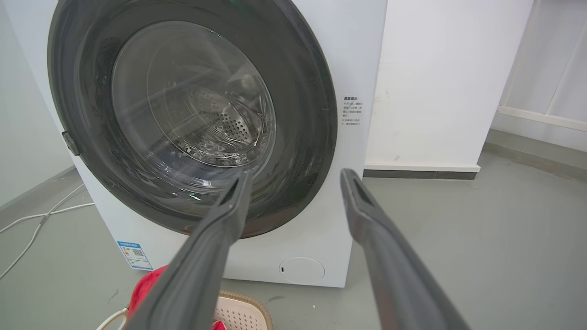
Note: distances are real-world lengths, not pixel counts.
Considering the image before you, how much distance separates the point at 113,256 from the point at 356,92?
2.940 feet

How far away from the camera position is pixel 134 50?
1.182 ft

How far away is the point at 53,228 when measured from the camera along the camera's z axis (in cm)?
85.8

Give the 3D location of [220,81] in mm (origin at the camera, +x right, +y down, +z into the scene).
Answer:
(-125, -143, 399)

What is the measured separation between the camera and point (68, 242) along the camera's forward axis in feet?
2.597

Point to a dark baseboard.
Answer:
(422, 174)

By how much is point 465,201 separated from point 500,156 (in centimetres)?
57.1

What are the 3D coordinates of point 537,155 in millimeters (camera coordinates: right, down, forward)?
(1242, -39, 1086)

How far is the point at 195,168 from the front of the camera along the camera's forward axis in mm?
488

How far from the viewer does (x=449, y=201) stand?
35.22 inches

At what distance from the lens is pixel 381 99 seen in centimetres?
90.5

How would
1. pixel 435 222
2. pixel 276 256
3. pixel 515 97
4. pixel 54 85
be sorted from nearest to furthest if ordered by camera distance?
1. pixel 54 85
2. pixel 276 256
3. pixel 435 222
4. pixel 515 97

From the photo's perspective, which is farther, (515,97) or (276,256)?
(515,97)

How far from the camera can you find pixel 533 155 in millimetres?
1090

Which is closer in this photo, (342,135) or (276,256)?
(342,135)

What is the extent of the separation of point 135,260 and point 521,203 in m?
1.371

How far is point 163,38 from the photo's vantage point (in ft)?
1.151

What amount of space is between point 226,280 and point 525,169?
1435 mm
